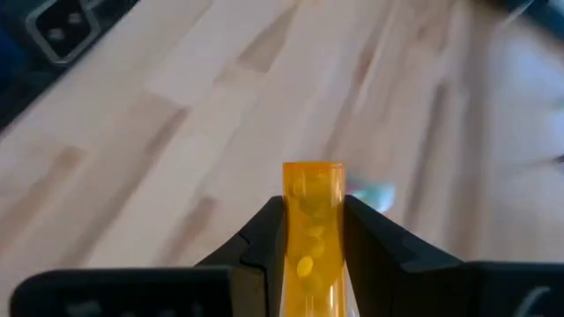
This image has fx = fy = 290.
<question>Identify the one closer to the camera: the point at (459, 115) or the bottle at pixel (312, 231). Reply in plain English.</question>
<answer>the bottle at pixel (312, 231)</answer>
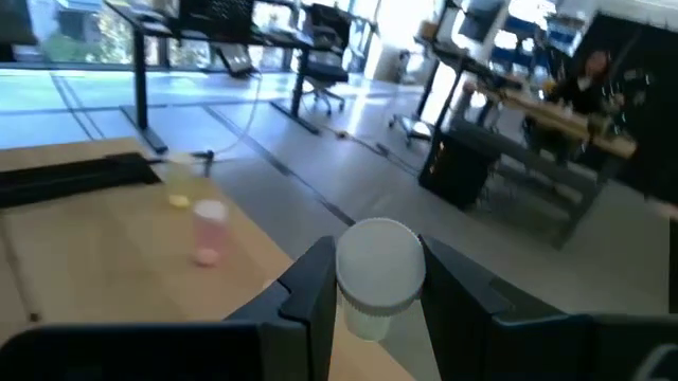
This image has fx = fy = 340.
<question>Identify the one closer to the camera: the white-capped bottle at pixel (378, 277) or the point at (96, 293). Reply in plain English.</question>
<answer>the white-capped bottle at pixel (378, 277)</answer>
